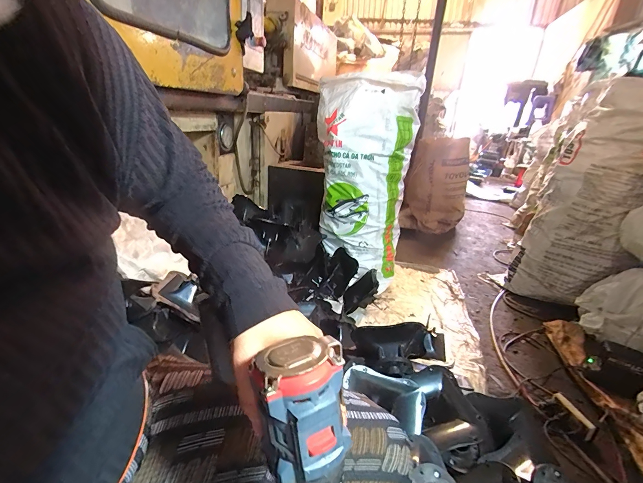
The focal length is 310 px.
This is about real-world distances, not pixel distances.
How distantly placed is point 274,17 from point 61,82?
7.603 feet

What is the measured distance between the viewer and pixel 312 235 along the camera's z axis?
129.2 cm

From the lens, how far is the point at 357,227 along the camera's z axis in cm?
131.1

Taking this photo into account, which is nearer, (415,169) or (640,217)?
(640,217)

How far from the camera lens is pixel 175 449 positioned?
1.077ft

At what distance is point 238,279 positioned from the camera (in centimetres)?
27.0

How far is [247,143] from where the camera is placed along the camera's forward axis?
1.600m

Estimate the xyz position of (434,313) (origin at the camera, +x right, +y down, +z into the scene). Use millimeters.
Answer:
(456, 290, 1252)

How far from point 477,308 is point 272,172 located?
1.228 metres

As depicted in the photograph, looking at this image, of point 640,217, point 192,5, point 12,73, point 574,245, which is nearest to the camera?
point 12,73

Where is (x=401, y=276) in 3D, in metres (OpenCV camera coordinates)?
(0.390, 0.170, 1.520)

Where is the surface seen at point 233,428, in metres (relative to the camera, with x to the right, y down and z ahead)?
(-0.097, 0.207, 0.344)

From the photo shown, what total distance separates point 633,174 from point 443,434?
1146 mm

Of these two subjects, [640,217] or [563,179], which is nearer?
[640,217]

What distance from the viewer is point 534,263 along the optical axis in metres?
1.377

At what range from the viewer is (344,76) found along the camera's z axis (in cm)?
122.4

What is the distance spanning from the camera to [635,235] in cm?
109.0

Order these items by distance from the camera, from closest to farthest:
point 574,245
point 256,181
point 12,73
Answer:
point 12,73
point 574,245
point 256,181

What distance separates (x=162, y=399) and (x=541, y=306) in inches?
59.14

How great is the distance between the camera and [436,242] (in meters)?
2.086

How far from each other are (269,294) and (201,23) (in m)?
1.115

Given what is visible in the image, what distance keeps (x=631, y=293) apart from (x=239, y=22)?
66.32 inches

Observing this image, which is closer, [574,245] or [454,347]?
[454,347]
